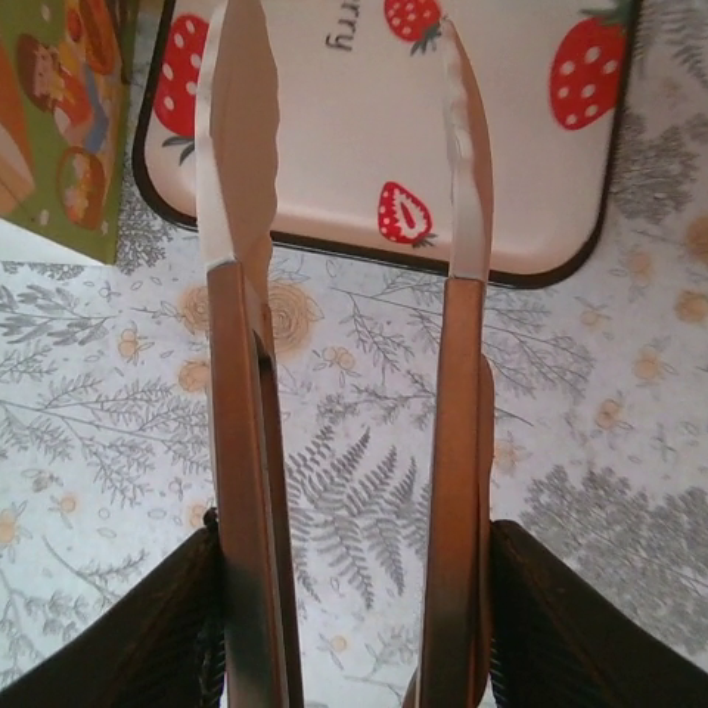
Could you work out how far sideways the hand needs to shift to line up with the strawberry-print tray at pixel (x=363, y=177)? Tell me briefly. Approximately 0.8 centimeters to the right.
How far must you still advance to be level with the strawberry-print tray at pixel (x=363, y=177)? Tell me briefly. Something like 27.2 centimeters.
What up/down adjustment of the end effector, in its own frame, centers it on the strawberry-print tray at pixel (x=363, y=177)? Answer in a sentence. Move 1.6 centimeters up.
